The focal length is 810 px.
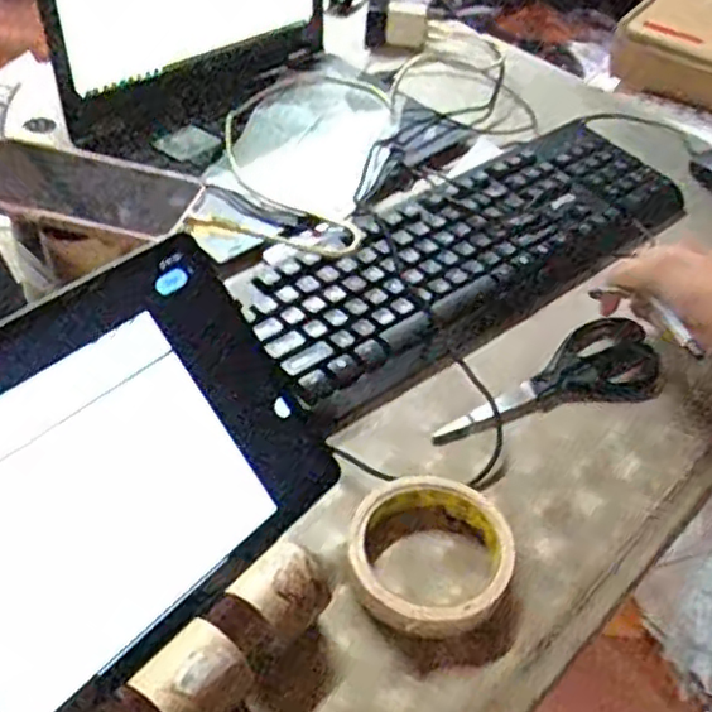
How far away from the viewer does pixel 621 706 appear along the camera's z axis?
3.953ft

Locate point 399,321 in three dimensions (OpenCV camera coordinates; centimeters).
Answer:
(3.2, -2.5, 58.2)

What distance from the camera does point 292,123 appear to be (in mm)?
787

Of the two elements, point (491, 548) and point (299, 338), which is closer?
point (491, 548)

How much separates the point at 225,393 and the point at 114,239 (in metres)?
0.135

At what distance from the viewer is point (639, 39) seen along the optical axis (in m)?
1.025

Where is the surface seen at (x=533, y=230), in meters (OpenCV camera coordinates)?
(0.149, -0.106, 0.675)

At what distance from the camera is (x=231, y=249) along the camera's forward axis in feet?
2.061

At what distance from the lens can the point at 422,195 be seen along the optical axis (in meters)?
0.690

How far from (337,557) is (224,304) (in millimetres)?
161

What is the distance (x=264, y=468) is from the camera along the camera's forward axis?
43.4cm

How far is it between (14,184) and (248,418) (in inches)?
8.60

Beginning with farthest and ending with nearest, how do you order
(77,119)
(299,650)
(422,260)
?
(77,119), (422,260), (299,650)

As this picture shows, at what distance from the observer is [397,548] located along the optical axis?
470mm

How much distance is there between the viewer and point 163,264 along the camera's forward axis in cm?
42.2

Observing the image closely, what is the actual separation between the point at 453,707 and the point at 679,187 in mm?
544

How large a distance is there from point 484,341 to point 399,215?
0.140m

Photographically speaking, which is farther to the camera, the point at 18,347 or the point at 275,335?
the point at 275,335

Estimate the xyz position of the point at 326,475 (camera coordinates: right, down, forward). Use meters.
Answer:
(-0.017, 0.067, 0.455)

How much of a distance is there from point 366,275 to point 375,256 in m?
0.020

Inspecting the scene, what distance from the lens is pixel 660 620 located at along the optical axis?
1262mm

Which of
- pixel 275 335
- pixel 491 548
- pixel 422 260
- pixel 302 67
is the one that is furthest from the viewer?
pixel 302 67

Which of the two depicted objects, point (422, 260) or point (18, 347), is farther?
point (422, 260)
